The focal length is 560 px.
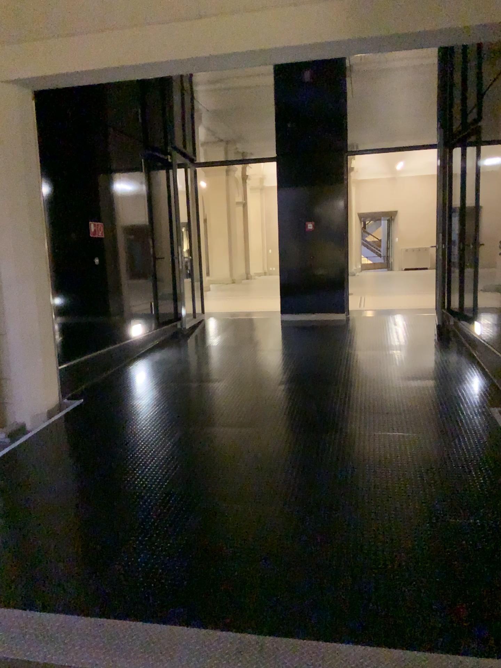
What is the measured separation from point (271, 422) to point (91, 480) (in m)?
1.44

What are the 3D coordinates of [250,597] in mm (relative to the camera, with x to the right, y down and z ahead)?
(5, 1143, 2344)

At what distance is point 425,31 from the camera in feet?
12.8

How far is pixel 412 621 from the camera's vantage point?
216 cm

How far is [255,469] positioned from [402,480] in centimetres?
91

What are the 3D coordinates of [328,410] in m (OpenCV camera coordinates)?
(0.64, 0.67, 4.51)

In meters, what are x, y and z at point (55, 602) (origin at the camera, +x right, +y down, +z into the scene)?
(-0.84, 1.20, 2.41)

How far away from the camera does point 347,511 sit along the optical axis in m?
2.99

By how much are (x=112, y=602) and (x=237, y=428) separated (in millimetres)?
1975

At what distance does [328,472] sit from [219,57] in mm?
3148

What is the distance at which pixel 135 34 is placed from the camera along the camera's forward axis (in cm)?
429

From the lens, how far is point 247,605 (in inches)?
90.4

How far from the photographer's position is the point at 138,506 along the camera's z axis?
3.16 meters

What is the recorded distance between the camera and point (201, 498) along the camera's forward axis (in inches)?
127

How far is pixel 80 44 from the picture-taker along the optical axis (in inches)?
169

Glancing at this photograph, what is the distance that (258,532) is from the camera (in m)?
2.85

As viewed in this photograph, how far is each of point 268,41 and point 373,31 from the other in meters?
0.76
